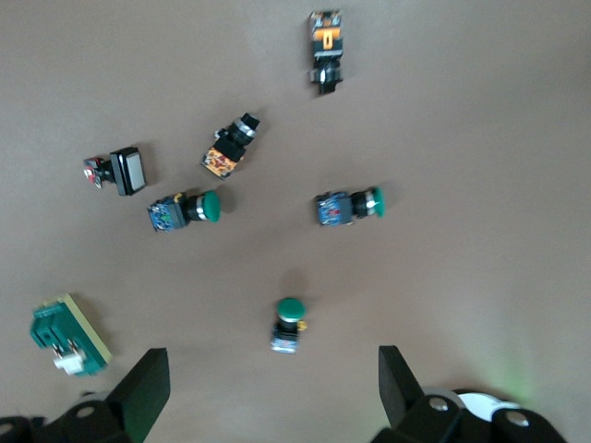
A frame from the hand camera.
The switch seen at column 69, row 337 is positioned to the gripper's left.
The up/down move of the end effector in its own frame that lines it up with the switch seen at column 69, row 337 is 129 mm down.
